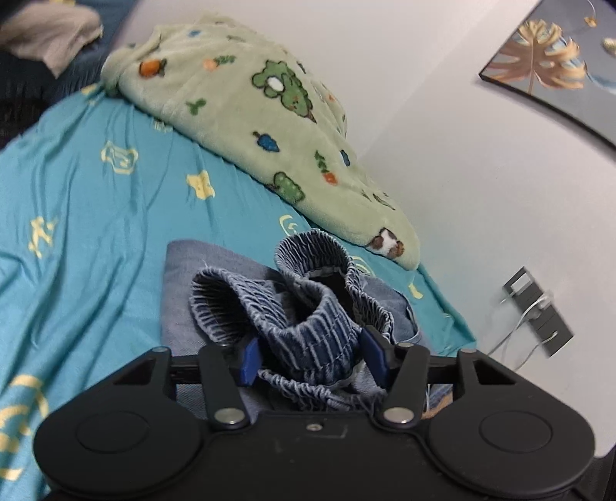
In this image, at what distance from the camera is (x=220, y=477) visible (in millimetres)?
41

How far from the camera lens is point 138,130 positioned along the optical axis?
14.55 inches

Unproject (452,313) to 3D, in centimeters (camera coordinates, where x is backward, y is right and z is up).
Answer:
(-69.9, 36.9, -12.9)

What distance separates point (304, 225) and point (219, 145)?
21.6cm

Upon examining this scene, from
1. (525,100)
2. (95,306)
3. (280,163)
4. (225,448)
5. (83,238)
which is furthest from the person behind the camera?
(525,100)

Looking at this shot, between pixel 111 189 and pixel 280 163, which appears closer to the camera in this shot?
pixel 111 189

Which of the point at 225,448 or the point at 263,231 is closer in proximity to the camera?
the point at 225,448

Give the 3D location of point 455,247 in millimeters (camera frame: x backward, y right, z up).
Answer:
(-824, 439, 54)

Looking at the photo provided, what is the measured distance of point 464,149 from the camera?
34.05 inches

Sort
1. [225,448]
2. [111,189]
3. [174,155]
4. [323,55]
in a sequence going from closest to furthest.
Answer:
[225,448]
[111,189]
[174,155]
[323,55]

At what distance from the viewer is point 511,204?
69.4 centimetres

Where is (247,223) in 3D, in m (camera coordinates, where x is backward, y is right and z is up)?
(-0.390, -0.094, 0.058)

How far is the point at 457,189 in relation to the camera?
2.824 ft

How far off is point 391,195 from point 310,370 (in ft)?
3.496

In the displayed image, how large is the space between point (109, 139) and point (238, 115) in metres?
0.252

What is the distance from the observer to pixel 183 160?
1.307 feet

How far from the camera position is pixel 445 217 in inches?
34.49

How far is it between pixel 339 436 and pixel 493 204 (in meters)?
0.904

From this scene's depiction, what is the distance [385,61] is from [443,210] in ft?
2.346

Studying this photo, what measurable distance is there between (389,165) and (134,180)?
1068 millimetres

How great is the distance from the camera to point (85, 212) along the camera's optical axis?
0.684ft

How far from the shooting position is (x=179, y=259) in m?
0.214

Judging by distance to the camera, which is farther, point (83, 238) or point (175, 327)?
point (83, 238)
